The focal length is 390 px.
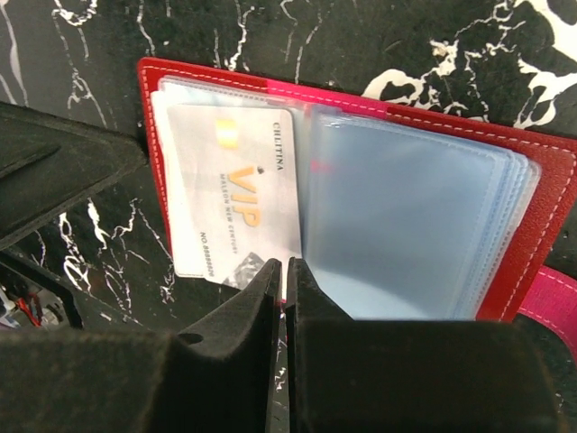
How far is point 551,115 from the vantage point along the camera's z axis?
10.3 centimetres

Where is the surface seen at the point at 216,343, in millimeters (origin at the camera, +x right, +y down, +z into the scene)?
(-13, 23, 70)

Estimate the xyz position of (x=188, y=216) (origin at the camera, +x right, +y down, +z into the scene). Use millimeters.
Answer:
(-45, 0, 177)

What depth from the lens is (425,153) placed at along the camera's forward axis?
11.5cm

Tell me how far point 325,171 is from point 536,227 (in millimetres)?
68

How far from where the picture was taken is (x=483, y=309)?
13.1 centimetres

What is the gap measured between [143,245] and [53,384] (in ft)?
0.700

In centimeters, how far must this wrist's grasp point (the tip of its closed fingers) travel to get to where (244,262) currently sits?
3.3

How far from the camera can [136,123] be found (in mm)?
184

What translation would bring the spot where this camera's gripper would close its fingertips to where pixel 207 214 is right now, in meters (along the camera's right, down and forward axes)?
(-0.033, -0.020, 0.023)

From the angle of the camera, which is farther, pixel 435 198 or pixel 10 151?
pixel 10 151

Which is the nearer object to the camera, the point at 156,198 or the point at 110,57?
the point at 110,57

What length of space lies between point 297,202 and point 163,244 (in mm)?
105

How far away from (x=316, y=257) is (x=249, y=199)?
0.117 feet

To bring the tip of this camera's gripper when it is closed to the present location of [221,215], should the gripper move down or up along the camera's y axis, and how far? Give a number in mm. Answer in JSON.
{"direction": "up", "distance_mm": 20}

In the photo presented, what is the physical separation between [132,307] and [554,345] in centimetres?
25.3

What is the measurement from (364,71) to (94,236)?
209 mm

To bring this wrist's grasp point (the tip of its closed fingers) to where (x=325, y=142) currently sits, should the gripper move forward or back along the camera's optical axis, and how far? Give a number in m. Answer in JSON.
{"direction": "back", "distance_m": 0.019}

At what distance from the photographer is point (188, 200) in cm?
17.3

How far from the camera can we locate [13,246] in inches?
13.10

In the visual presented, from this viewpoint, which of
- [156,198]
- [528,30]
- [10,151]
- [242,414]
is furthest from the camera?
[156,198]

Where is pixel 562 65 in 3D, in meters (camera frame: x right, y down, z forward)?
(0.070, -0.039, 0.097)

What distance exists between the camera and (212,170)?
160mm

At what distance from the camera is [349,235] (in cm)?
14.2

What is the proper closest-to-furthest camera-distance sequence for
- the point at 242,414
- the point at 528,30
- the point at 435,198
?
the point at 242,414
the point at 528,30
the point at 435,198

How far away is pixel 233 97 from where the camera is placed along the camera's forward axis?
0.143 metres
